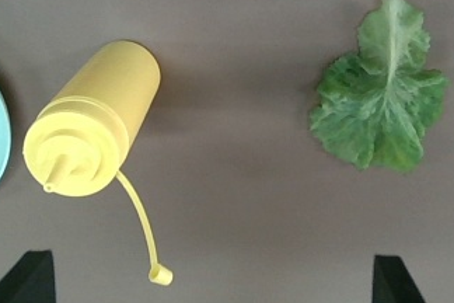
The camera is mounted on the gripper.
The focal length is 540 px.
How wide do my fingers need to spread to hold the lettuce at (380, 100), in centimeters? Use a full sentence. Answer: The real-world width of the lettuce at (380, 100) is close to 10.9 cm.
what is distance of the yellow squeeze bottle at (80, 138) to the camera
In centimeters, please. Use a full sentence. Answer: The camera is separated from the yellow squeeze bottle at (80, 138) by 33.6 cm.
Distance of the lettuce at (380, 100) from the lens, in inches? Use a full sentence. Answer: From the lens, the lettuce at (380, 100) is about 19.1 in away.
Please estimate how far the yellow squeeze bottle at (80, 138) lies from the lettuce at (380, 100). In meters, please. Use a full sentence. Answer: The lettuce at (380, 100) lies at a distance from the yellow squeeze bottle at (80, 138) of about 0.267 m.
